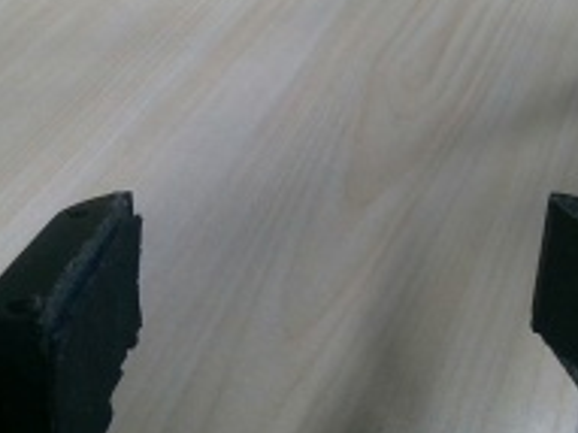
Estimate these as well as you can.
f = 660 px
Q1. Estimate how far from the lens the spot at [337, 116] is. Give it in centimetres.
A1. Roughly 20.2 cm.

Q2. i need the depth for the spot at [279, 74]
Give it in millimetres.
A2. 211 mm or so.

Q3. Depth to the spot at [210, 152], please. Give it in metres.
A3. Looks like 0.190 m.

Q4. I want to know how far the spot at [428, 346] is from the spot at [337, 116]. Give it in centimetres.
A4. Best guess: 7.7 cm.

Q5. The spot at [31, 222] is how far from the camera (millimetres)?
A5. The spot at [31, 222] sits about 173 mm away.

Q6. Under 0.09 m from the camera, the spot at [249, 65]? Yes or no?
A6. no

